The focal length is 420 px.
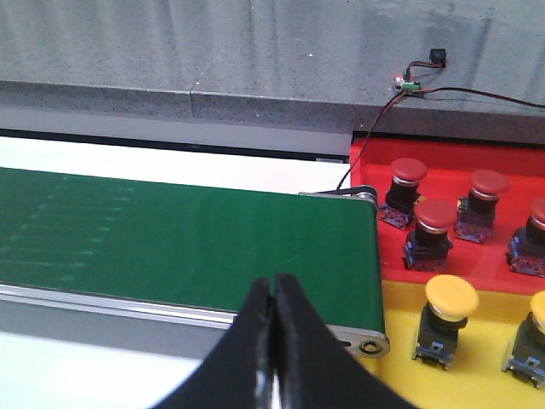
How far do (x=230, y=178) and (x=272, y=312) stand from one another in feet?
1.571

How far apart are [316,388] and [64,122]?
2.154ft

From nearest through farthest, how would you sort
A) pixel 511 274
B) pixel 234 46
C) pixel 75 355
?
pixel 75 355, pixel 511 274, pixel 234 46

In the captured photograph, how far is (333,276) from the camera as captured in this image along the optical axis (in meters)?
0.340

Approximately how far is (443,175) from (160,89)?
0.396 metres

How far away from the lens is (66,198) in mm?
417

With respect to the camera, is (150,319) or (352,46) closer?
(150,319)

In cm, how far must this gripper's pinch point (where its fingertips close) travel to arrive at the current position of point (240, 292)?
21.6

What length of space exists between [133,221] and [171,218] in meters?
0.035

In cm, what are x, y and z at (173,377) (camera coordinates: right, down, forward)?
(-7.9, 15.0, 34.6)

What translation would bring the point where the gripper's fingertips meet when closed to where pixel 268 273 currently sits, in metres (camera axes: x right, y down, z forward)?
(-0.004, 0.032, 0.226)

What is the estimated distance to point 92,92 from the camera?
22.66 inches

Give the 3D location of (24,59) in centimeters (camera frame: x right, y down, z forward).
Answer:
(-37.2, -20.5, 64.1)

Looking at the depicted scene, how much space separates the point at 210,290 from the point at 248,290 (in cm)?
2.9

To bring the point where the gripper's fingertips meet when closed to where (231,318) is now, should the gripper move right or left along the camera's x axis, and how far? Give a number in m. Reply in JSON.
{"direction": "left", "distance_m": 0.032}

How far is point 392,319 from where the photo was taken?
1.272 ft

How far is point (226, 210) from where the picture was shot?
40.3 cm

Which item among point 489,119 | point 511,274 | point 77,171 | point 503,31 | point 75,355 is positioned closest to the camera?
point 75,355

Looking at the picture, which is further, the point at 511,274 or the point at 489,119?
the point at 489,119

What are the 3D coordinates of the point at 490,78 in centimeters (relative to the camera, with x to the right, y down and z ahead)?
(31.0, -16.2, 59.3)

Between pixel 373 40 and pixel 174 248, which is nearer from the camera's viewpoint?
pixel 174 248

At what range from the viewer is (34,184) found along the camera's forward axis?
0.437 meters

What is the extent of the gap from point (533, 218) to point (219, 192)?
0.986ft

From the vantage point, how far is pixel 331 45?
2.291ft

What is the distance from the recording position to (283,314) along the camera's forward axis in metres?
0.090

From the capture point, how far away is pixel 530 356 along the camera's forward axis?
0.324m

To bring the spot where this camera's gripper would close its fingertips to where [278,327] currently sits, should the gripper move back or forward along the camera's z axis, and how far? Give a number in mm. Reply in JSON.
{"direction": "back", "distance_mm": 28}
